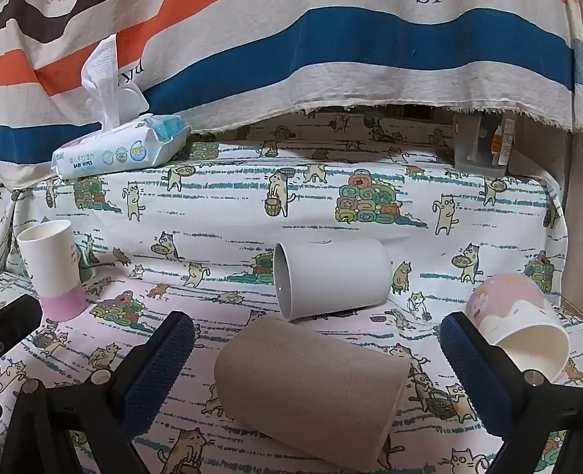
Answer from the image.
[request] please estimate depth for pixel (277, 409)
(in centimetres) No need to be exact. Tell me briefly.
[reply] In camera coordinates, pixel (277, 409) has a depth of 14 cm.
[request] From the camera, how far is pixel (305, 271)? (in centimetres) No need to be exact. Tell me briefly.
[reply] The distance between the lens and pixel (305, 271) is 27 cm.
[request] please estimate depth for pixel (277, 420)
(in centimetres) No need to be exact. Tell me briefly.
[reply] The depth at pixel (277, 420) is 14 cm.
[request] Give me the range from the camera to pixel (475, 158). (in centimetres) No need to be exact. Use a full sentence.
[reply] From where the picture was taken, pixel (475, 158) is about 30 cm away.
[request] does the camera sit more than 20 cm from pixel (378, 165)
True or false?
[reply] True.
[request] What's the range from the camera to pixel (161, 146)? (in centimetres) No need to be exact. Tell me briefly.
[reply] The z-distance from the camera to pixel (161, 146) is 34 cm.
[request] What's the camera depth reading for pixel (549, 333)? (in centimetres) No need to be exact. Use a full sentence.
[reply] Seen from the camera, pixel (549, 333) lies at a depth of 15 cm.
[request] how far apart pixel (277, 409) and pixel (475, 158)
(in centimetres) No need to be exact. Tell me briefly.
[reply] Pixel (277, 409) and pixel (475, 158) are 34 cm apart.
